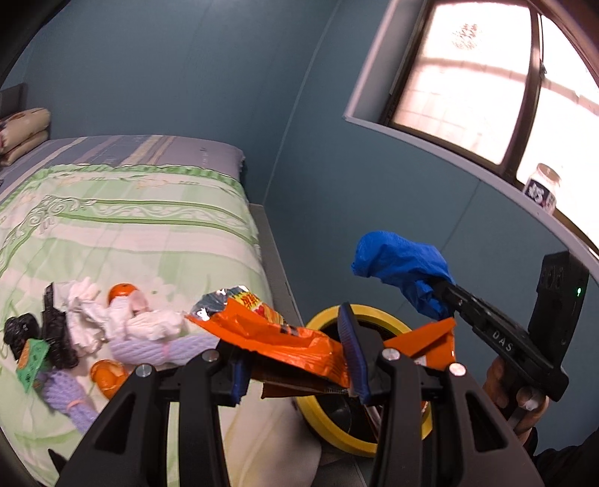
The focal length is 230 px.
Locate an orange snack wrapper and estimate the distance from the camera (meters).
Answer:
[273,333], 0.083 meters

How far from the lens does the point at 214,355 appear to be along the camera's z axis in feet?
0.244

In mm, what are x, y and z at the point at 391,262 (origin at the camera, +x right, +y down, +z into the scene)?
(85, 7, 202)

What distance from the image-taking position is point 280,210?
57.49 inches

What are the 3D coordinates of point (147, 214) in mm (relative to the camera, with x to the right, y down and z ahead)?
(-363, -96, 455)

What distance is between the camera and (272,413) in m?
0.239

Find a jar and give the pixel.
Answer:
(543,187)

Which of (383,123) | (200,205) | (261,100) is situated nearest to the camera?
(200,205)

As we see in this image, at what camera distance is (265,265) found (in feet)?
4.187

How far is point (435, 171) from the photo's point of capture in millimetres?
453

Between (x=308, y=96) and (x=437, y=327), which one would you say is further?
(x=308, y=96)

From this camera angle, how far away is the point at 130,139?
106.0cm

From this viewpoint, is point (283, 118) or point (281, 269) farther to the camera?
point (283, 118)

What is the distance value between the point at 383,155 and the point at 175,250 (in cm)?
62.2

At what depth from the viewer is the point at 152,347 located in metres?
0.213

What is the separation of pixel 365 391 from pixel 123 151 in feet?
4.564

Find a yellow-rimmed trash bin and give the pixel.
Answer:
[363,445]

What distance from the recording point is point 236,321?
79 mm

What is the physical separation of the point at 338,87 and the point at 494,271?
1.041 metres

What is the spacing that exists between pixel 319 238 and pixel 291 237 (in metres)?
0.305
